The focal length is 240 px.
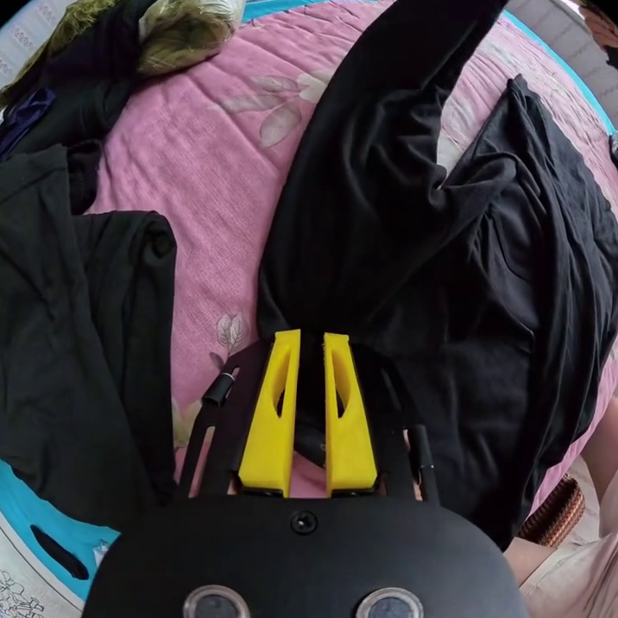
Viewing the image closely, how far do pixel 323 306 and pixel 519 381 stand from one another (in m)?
0.21

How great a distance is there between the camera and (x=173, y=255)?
0.16 metres

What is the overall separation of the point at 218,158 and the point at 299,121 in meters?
0.08

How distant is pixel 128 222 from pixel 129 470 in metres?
0.20

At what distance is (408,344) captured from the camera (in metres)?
0.17

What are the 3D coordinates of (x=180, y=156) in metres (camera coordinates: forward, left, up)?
(0.177, 0.114, 0.138)

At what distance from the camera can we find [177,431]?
0.17 meters

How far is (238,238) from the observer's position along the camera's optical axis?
0.579 feet

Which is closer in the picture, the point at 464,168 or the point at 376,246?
the point at 376,246

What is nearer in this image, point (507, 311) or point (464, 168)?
point (507, 311)

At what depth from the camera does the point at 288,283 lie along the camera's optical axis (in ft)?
0.56

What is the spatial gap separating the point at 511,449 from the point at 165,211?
40.1cm

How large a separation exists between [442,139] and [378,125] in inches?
3.54

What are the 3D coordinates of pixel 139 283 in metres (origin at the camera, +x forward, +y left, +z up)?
(0.155, 0.125, 0.021)

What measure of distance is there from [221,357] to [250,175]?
14.6 centimetres

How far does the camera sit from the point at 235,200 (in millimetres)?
177

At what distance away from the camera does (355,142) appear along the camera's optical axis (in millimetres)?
167

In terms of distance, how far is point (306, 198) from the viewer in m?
0.17

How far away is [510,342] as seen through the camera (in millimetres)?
180

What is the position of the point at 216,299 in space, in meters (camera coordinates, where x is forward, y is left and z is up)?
(0.172, 0.068, 0.007)
